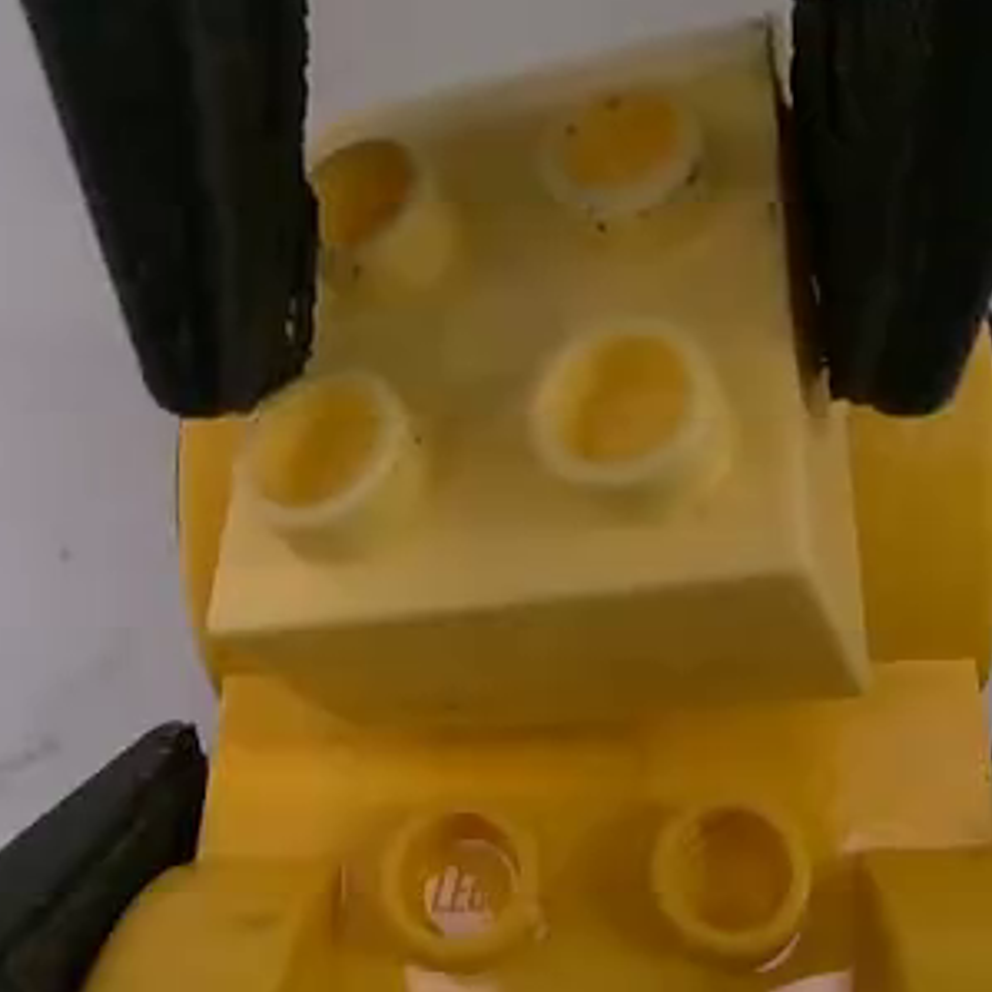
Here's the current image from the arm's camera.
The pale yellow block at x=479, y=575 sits 0.068 m from the camera.
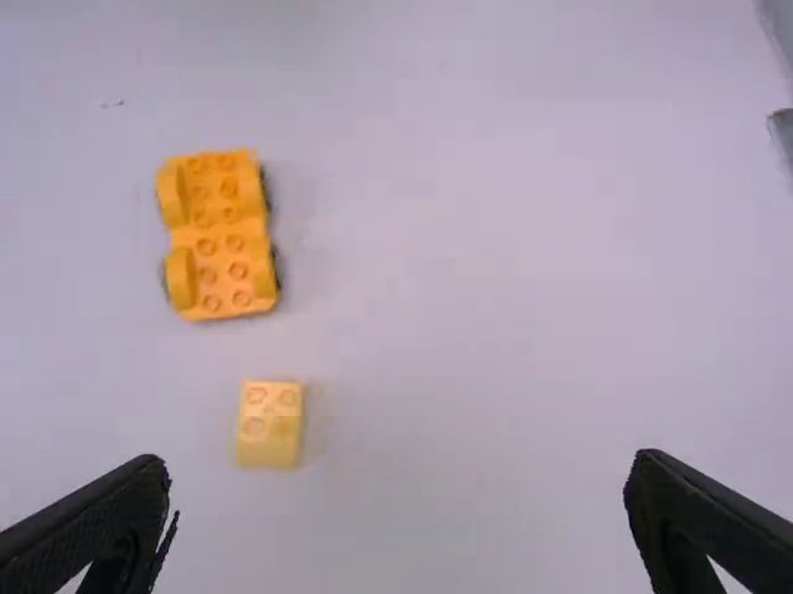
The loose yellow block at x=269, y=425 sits 0.253 m from the camera.
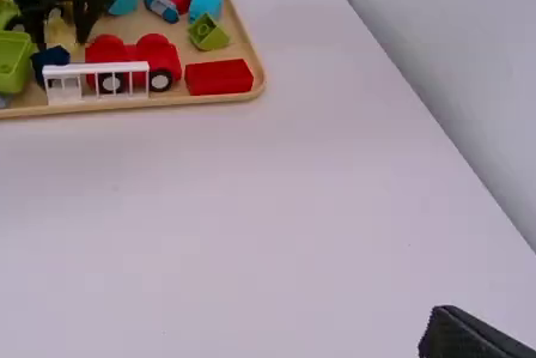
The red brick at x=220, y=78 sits 0.474 m from the camera.
